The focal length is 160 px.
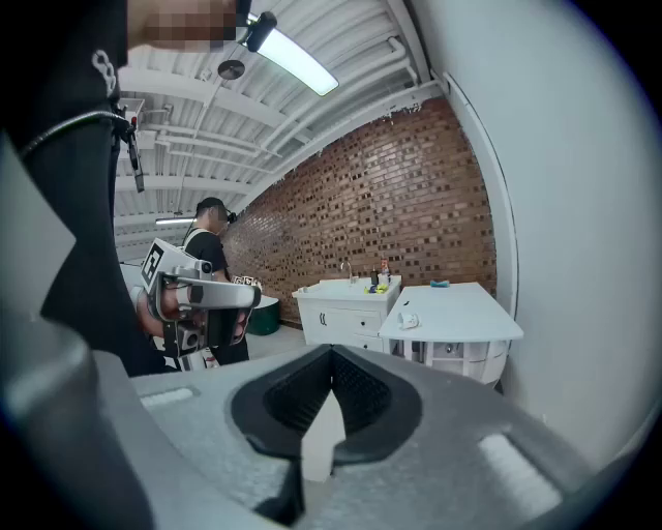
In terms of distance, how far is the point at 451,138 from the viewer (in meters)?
0.929

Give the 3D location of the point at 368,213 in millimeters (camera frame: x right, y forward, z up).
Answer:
(372, 1520, 517)

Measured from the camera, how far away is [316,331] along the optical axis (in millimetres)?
1554

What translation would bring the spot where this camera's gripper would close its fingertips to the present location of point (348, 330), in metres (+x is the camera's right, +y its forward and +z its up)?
(0.147, 1.193, -0.521)

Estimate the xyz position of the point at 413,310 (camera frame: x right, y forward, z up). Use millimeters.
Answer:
(454, 800, -252)

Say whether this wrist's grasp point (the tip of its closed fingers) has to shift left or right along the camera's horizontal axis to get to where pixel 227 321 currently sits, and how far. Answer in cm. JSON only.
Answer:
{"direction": "left", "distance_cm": 12.4}

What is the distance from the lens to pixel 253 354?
186.0 centimetres

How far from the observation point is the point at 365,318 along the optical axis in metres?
1.180

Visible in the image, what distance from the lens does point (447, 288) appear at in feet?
3.306

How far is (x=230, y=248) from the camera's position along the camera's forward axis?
3.843 metres

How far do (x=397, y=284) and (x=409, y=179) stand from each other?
3.116 feet

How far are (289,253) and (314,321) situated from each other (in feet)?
3.909

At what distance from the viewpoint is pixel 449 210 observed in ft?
3.562

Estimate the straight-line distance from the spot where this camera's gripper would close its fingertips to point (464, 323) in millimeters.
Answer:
753

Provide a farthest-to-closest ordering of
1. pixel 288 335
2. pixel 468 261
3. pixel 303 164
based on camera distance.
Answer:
1. pixel 288 335
2. pixel 303 164
3. pixel 468 261

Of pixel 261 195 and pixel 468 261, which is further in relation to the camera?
pixel 261 195

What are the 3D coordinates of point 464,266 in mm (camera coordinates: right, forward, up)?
(1107, 1075, -14)

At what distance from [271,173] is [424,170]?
6.934ft

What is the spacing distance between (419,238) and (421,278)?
14.42 inches

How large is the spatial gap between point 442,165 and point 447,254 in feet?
2.527

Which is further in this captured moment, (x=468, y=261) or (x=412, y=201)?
(x=412, y=201)

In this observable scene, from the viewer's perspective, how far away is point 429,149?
106.6 cm

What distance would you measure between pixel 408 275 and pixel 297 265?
1503 mm

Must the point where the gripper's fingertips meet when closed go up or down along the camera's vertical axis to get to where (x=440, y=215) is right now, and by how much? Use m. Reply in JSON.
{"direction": "up", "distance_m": 0.468}

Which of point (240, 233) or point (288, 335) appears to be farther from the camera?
point (240, 233)

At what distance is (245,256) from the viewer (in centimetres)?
326.4

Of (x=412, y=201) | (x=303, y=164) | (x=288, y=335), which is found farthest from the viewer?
(x=288, y=335)
